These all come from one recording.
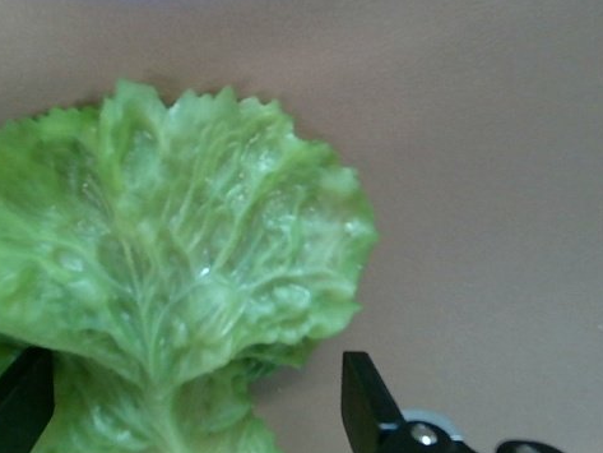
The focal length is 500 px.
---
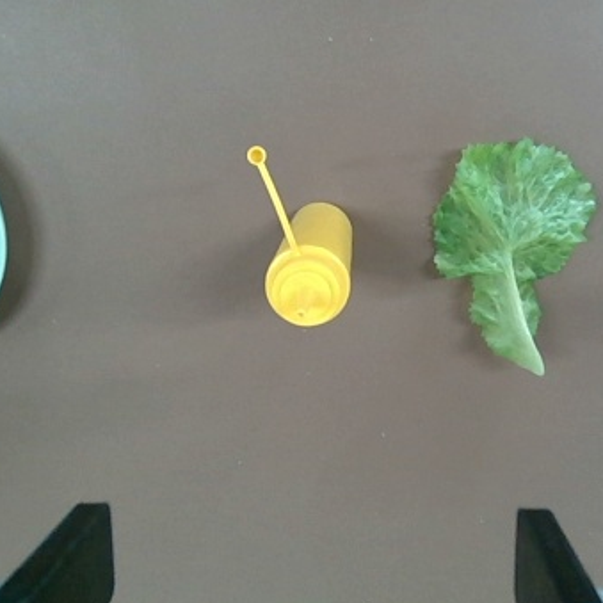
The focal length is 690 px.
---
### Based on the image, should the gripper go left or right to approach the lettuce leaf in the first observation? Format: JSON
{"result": "left"}

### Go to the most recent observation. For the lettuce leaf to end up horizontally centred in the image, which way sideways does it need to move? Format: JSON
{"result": "left"}

